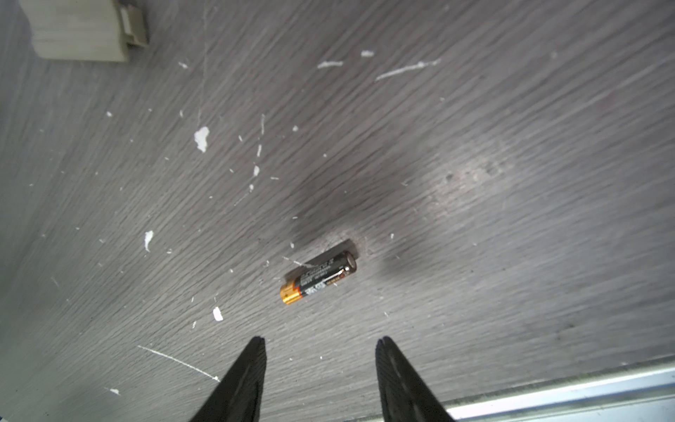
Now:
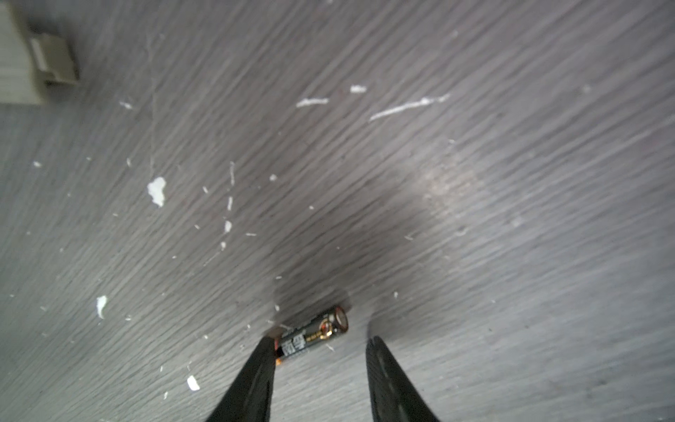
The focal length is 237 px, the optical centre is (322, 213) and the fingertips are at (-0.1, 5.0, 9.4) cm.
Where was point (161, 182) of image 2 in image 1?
[205, 131]
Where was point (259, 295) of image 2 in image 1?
[278, 233]
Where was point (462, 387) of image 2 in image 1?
[447, 325]
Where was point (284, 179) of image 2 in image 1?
[304, 130]
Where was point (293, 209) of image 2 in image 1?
[310, 157]
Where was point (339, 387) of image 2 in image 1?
[340, 322]
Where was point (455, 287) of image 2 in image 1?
[442, 230]
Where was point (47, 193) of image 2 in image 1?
[115, 139]
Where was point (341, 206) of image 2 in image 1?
[349, 155]
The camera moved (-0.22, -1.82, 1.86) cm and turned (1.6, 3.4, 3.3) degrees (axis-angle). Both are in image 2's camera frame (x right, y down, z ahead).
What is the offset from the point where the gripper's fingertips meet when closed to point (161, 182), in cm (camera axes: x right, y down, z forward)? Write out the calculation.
Match in image 1: (205, 131)
Lens distortion: small, but non-square pixels can throw off triangulation
Depth ≈ 8.7 cm
Right of the camera = (x - centre x) × depth / focal length = (161 - 322) × 8.7 / 237 = -5.9 cm
Down from the camera = (y - centre y) × depth / focal length = (182 - 213) × 8.7 / 237 = -1.1 cm
From the fingertips = (right, down, depth) - fingertips = (-5.9, -1.1, 8.7) - (-0.1, 5.0, 9.4) = (-5.8, -6.1, -0.7) cm
Between the fingers? no
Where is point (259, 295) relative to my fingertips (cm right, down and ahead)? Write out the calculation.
Match in image 1: (278, 233)
Lens distortion: small
Corrected for the turn = (278, 233) rotated by (-1.6, -3.4, -3.3) degrees = (265, 243)
Parallax in y = 243 - 295 = -52 px
Pixels from centre = 243 - 213 = 30 px
Depth = (focal length × move down - pixels from centre × move ahead) / parallax = (237 × (-1.82) - 30 × 1.86) / (-52) = (-431.34 - 55.8) / (-52) = -487.14 / (-52) = 9.4 cm
Right of the camera ≈ -2.5 cm
Down from the camera ≈ 3.0 cm
From the fingertips = (right, down, depth) - fingertips = (-2.5, 3.0, 9.4) - (-0.1, 5.0, 9.4) = (-2.4, -2.0, 0.0) cm
Between the fingers? no
